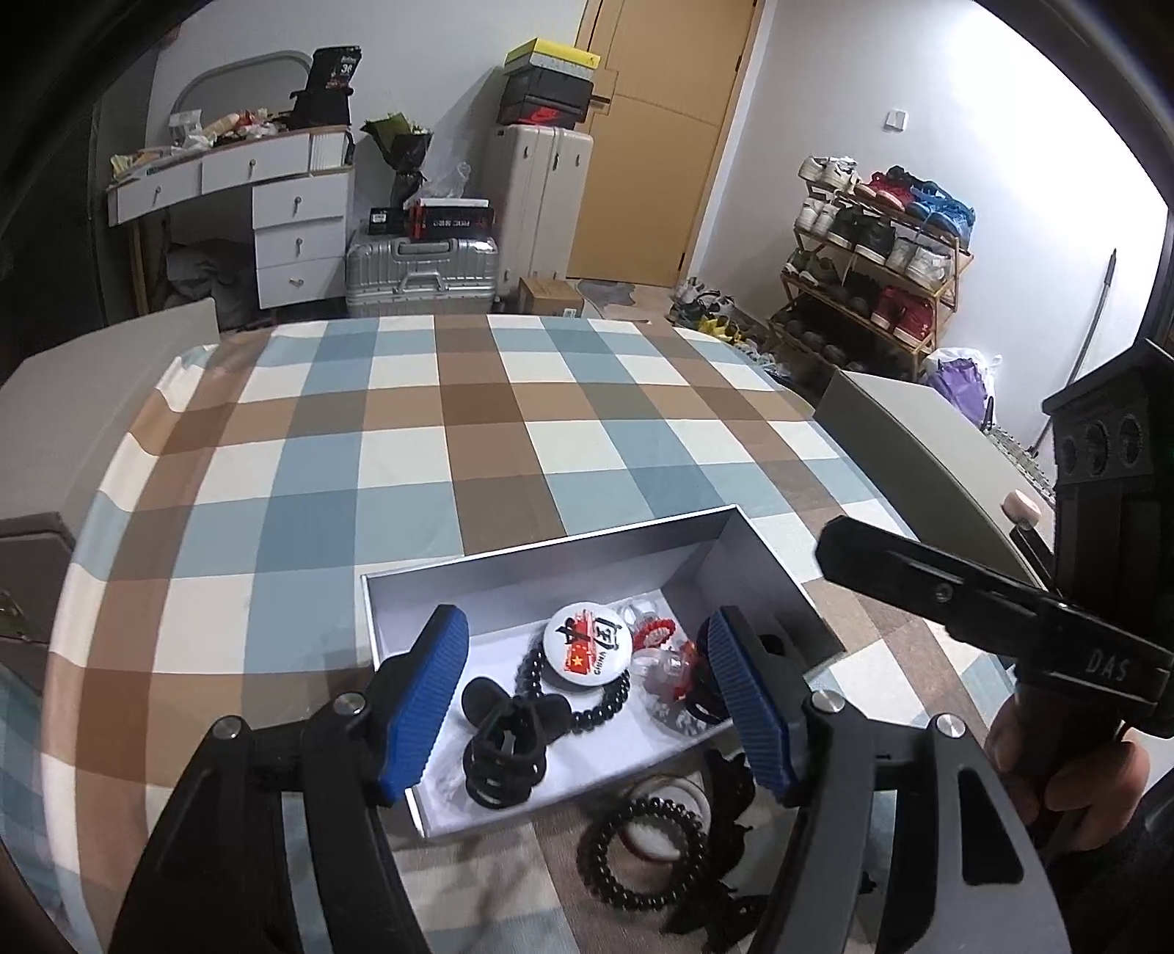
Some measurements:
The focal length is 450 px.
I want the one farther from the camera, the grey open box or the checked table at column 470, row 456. The checked table.
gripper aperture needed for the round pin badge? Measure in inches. 1.7 inches.
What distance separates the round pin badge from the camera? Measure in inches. 8.1 inches.
